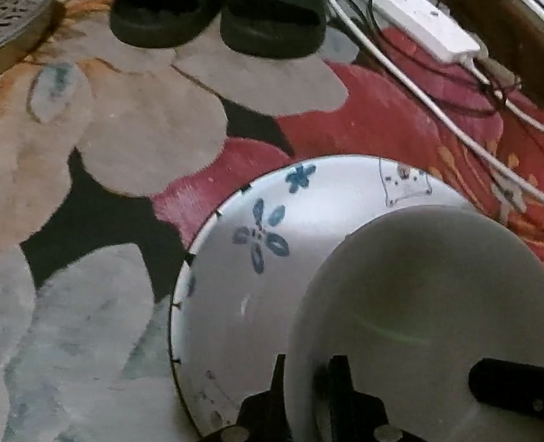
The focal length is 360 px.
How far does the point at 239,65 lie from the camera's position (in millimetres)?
285

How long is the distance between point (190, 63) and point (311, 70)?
10.4cm

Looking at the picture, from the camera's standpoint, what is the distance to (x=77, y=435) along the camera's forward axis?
0.480ft

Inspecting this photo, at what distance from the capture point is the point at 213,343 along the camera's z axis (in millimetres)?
147

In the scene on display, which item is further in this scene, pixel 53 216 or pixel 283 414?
pixel 53 216

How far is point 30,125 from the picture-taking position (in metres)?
0.225

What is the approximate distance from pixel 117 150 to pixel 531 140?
430 mm

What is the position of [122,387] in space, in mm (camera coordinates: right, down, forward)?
(-82, 84, 164)

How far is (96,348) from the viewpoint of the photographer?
170mm

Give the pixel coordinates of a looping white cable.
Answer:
[480,152]

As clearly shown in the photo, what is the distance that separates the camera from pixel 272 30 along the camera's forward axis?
0.926 feet

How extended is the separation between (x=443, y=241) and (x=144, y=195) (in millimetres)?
173

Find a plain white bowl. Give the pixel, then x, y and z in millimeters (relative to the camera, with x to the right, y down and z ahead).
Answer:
(429, 307), at (60, 32, 124)

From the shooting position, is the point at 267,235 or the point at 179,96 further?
the point at 179,96

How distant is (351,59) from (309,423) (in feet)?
1.066

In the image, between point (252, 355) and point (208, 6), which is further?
point (208, 6)

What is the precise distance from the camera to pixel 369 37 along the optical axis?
351 mm

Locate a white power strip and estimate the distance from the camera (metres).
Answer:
(412,12), 0.359 metres

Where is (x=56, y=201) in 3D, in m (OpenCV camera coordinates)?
(-0.139, -0.017, 0.203)

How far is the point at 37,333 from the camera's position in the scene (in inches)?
6.55
